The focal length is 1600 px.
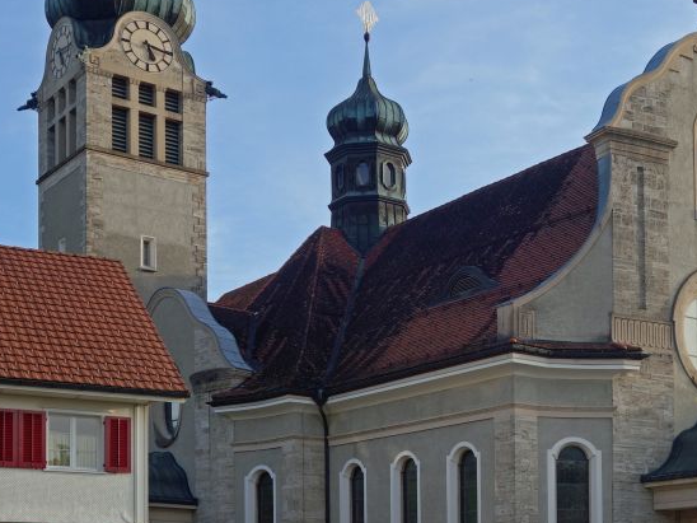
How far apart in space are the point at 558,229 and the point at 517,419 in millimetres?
5248

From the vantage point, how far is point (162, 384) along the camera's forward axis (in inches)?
1320

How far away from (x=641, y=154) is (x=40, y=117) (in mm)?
22218

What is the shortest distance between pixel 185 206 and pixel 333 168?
798cm

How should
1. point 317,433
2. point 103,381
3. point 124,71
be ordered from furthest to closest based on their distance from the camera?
point 124,71
point 317,433
point 103,381

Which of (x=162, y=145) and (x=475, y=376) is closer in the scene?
(x=475, y=376)

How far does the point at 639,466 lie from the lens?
3467 cm

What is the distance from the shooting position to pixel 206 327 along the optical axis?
4322 centimetres

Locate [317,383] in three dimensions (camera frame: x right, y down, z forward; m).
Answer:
(-0.79, 3.12, 40.99)

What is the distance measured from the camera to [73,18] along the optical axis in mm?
49943

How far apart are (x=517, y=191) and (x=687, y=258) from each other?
224 inches

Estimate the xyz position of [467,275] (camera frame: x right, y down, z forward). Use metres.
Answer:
(2.88, 0.34, 38.81)

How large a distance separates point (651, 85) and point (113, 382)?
14049mm

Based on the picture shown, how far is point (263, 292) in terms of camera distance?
1869 inches

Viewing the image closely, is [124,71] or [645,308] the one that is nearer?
[645,308]

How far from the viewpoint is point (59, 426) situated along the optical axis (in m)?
32.9

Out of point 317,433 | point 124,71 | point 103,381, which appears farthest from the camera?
point 124,71

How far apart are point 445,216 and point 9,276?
13.8 meters

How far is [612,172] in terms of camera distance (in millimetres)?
35872

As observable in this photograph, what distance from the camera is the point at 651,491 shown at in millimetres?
34665

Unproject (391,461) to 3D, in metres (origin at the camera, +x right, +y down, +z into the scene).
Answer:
(1.01, 4.75, 38.13)

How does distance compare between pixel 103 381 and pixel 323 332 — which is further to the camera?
pixel 323 332

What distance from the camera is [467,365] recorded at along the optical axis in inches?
1371
